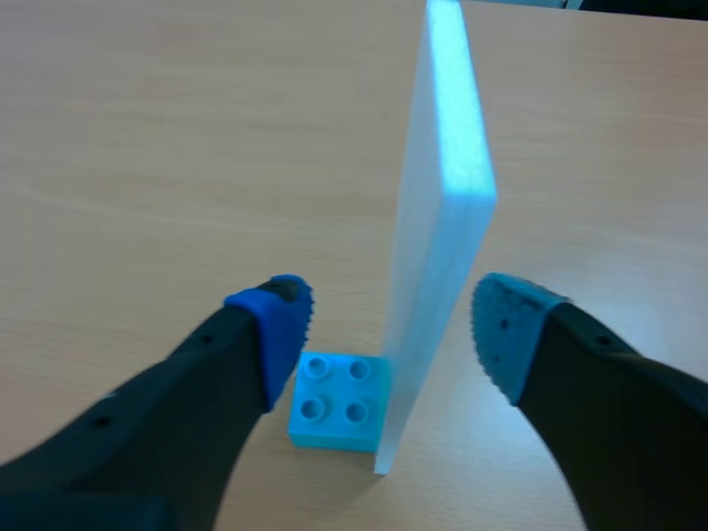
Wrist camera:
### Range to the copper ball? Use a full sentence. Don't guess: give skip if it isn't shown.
skip

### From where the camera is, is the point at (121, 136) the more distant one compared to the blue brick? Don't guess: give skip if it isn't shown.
yep

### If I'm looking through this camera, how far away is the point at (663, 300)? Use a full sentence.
Seen from the camera, the point at (663, 300) lies at a depth of 21.0 cm.

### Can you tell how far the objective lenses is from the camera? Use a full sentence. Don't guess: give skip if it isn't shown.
skip

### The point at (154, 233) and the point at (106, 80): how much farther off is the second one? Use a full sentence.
The depth of the point at (106, 80) exceeds that of the point at (154, 233) by 7.5 cm.

